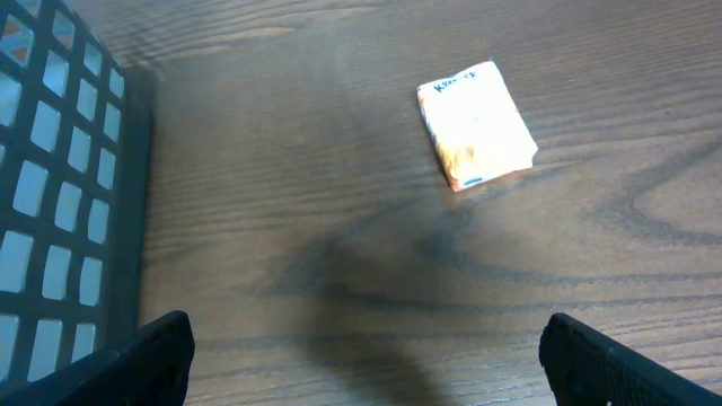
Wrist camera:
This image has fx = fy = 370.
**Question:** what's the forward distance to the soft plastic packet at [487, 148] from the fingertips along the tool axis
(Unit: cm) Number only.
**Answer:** 14.6

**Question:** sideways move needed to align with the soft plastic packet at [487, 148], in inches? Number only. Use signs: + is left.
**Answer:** -3.0

